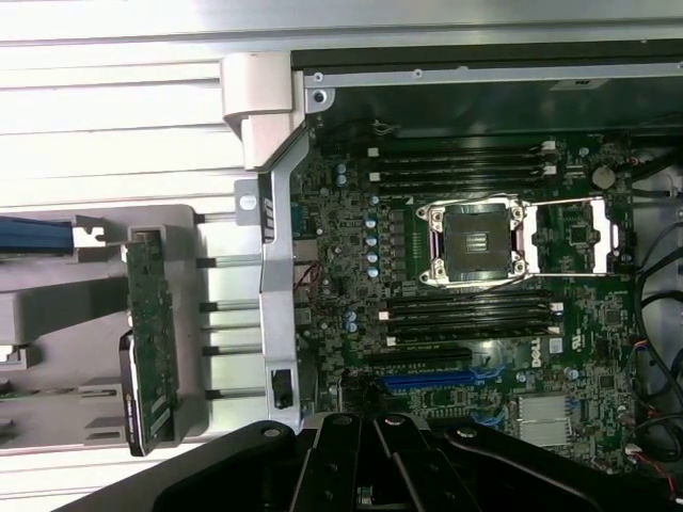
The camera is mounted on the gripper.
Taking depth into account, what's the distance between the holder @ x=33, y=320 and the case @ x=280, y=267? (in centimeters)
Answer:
15 centimeters
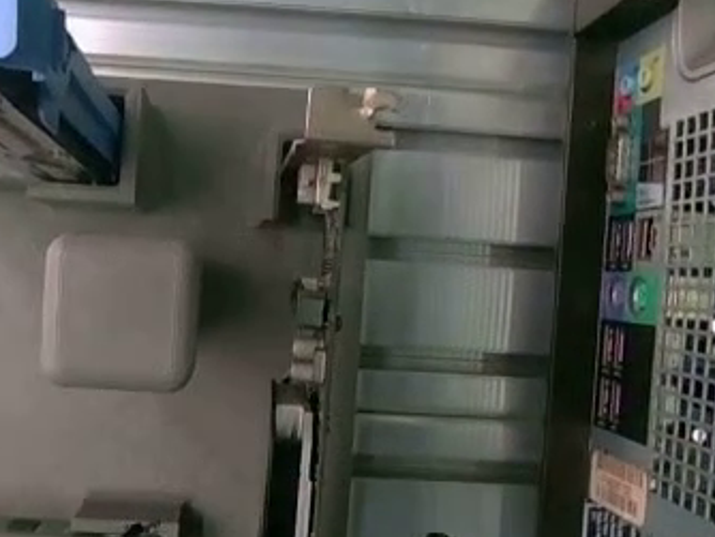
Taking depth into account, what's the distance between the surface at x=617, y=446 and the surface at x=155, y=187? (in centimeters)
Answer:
18 centimeters
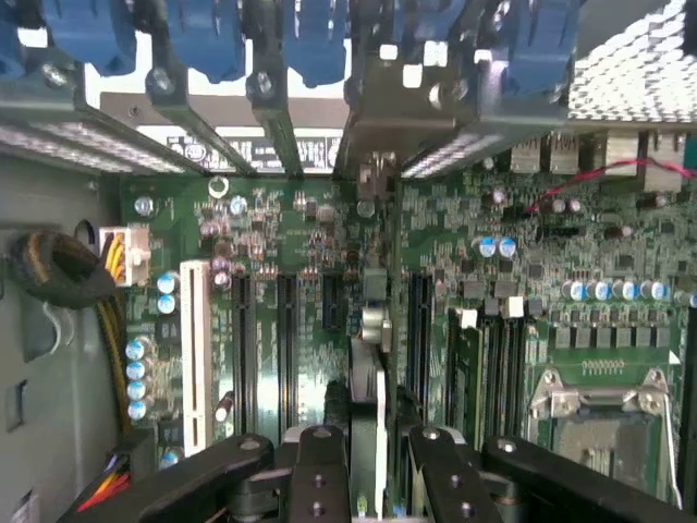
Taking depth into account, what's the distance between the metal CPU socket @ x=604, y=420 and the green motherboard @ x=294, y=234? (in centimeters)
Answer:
18 centimeters
